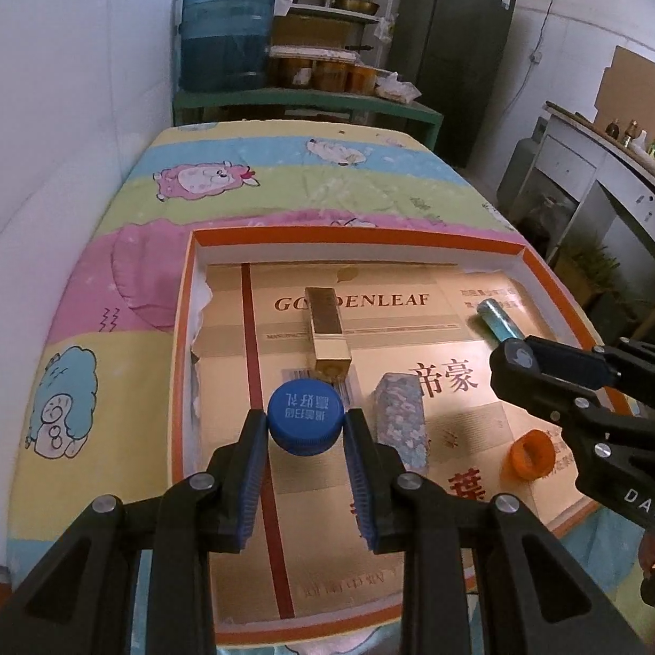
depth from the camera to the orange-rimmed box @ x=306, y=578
11 centimetres

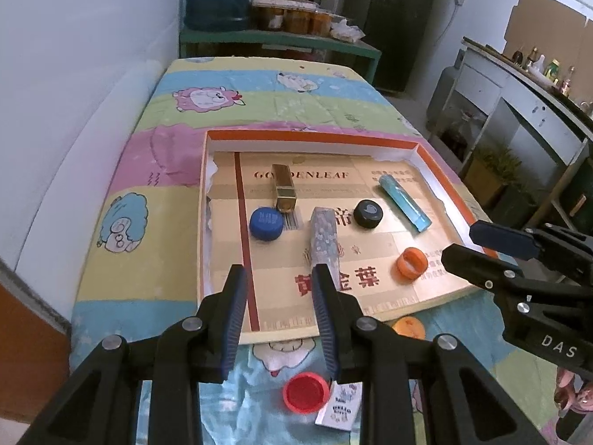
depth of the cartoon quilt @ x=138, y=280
19 centimetres

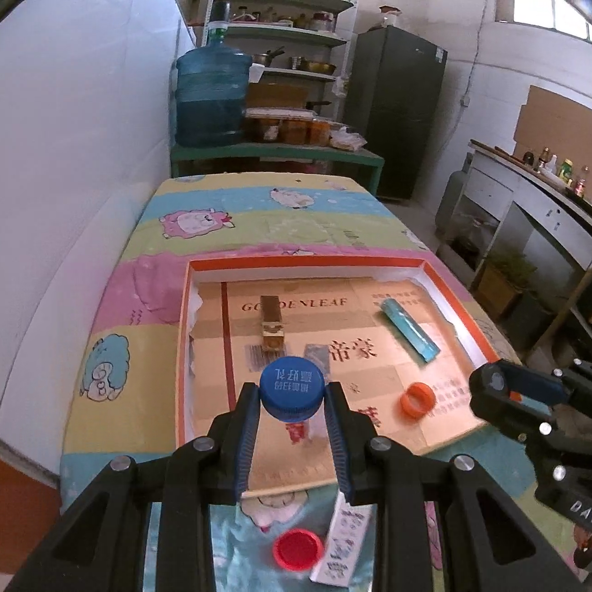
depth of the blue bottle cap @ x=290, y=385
12 centimetres

